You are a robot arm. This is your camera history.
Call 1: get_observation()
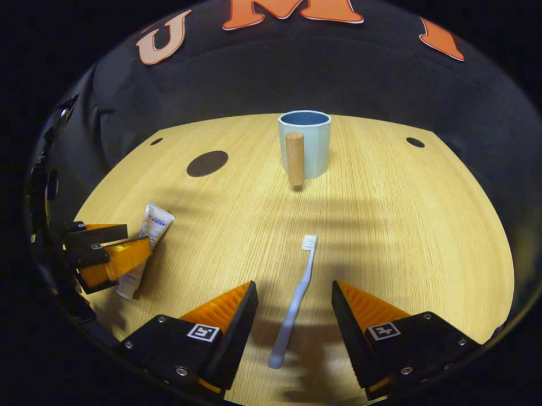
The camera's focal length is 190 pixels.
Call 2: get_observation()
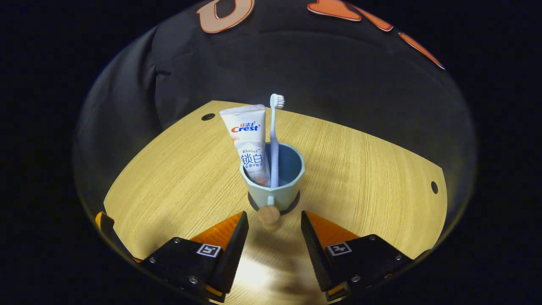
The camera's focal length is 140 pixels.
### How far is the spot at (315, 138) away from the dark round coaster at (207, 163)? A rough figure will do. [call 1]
23 centimeters

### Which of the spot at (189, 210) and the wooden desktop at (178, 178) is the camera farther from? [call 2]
the wooden desktop at (178, 178)

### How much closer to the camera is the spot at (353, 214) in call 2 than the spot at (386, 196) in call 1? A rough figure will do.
4 centimeters

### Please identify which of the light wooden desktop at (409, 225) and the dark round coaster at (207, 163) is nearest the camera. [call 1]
the light wooden desktop

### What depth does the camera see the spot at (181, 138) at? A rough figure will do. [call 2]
37 centimeters

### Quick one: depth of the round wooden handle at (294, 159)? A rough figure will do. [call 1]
22 centimeters

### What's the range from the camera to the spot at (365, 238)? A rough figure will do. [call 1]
19 centimeters

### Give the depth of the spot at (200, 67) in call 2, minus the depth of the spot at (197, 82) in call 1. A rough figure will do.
-7 centimeters

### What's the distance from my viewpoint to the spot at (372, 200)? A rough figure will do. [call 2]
20 centimeters

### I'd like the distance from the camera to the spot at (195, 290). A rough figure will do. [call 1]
18 centimeters

